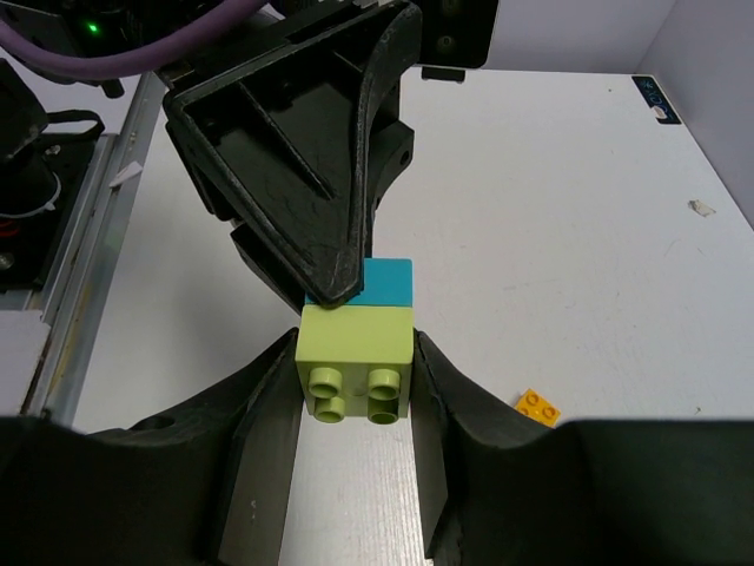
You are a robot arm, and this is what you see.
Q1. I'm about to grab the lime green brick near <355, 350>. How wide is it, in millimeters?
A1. 30 mm

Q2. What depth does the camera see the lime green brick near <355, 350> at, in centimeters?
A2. 12.3 cm

